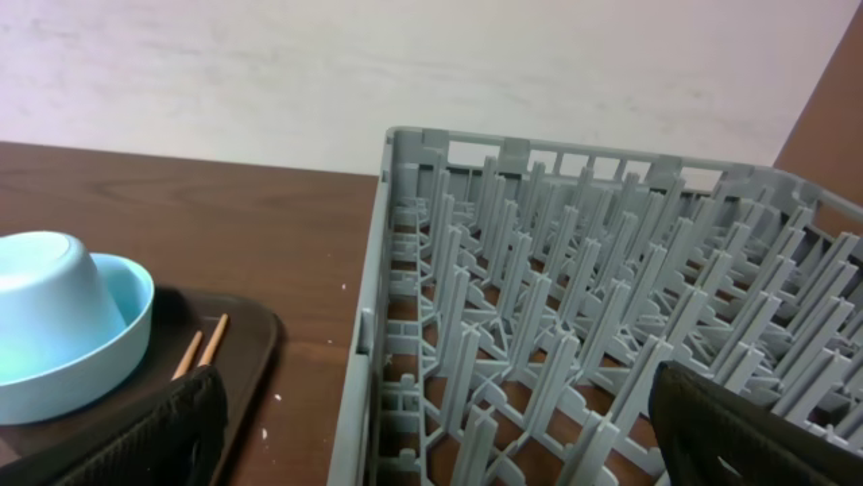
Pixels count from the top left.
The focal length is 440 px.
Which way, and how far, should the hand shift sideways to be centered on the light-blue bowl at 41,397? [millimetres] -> left by 208
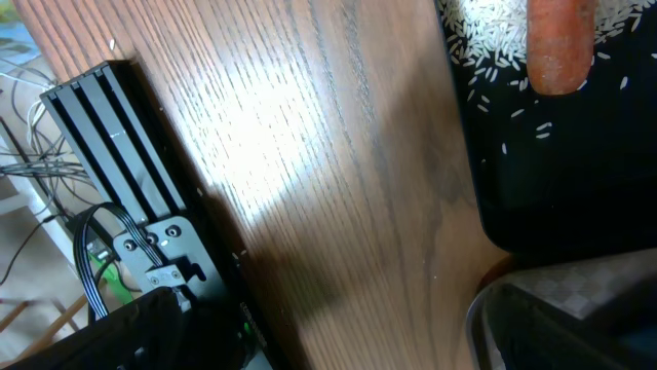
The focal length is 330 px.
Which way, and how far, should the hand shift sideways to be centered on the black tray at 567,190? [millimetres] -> right by 148
